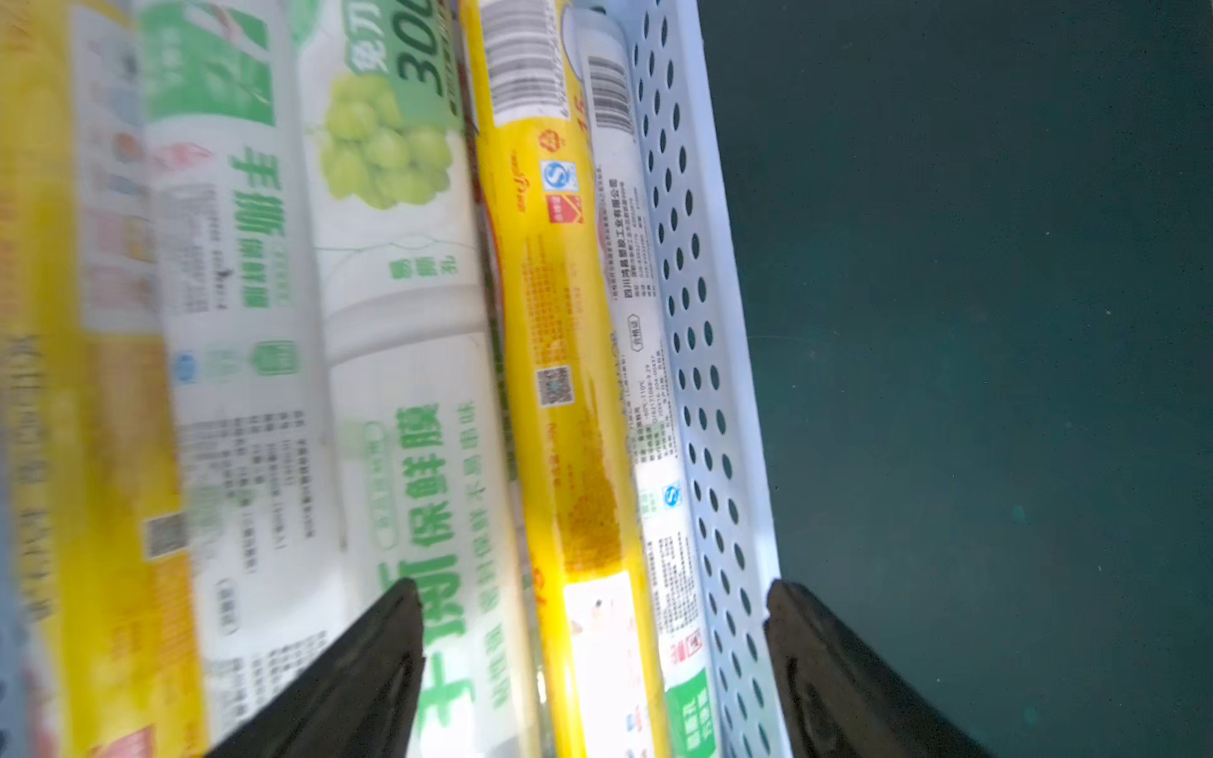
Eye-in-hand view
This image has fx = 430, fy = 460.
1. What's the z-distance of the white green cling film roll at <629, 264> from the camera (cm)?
16.5 cm
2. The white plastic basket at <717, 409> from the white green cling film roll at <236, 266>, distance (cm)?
14.8 cm
